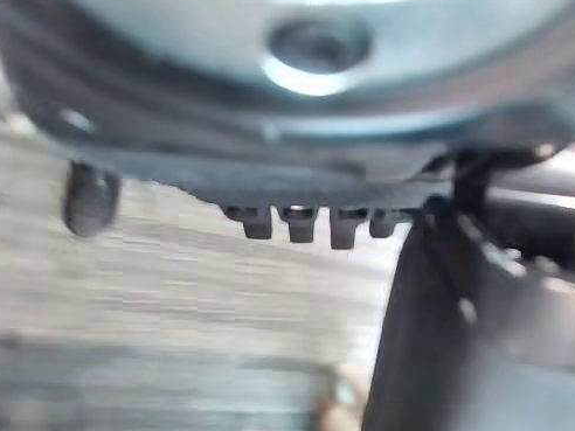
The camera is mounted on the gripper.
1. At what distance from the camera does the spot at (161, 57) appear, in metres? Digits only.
0.050
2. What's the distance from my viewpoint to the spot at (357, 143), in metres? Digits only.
0.053
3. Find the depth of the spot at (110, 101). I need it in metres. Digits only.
0.055
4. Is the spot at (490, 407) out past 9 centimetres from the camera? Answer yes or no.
No
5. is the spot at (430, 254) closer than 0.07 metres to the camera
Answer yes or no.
Yes
